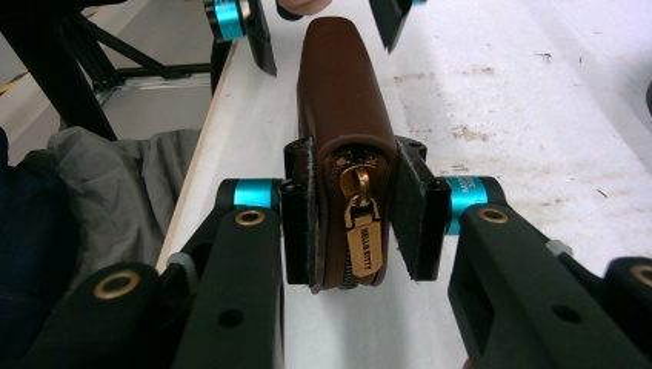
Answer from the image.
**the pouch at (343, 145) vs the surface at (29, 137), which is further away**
the surface at (29, 137)

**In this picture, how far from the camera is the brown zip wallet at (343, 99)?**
0.11 meters

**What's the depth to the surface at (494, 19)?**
0.30 meters

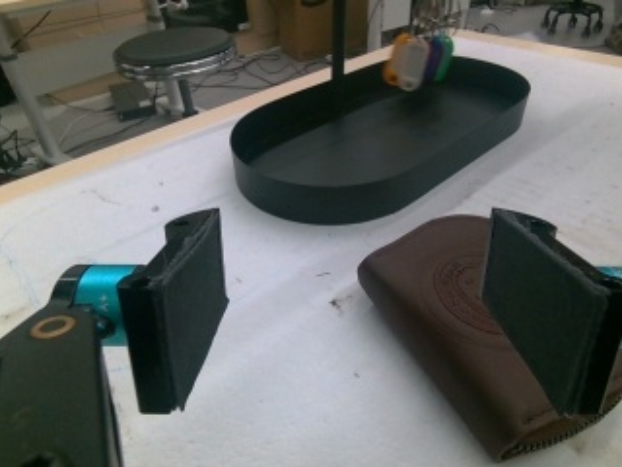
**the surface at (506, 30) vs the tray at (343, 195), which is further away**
the surface at (506, 30)

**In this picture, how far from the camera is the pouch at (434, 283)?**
0.19 meters

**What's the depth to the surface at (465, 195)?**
0.30 meters

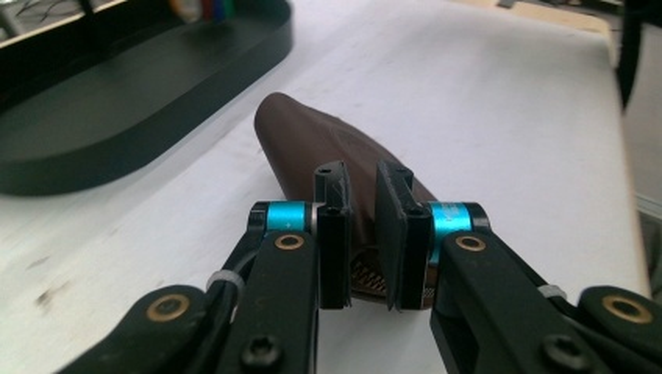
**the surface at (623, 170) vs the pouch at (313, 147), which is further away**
the surface at (623, 170)

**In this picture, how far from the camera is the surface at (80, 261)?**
0.17 meters

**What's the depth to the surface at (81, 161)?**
0.19 meters

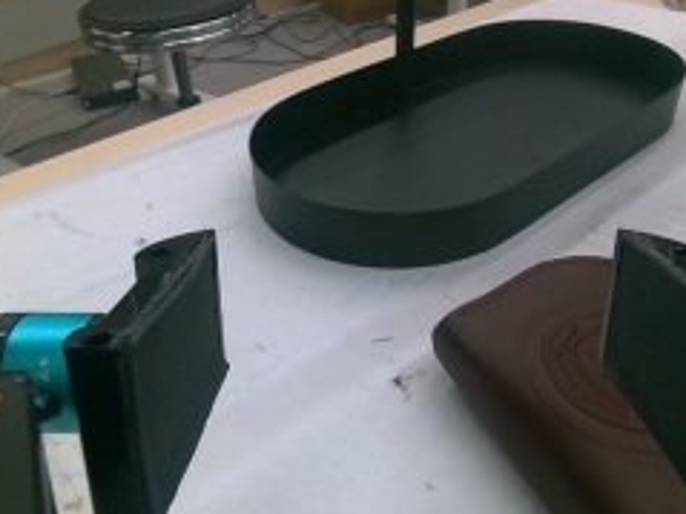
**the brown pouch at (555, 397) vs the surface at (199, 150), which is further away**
the surface at (199, 150)

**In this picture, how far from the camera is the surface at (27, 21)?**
1.62 meters

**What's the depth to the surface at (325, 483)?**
0.20 meters

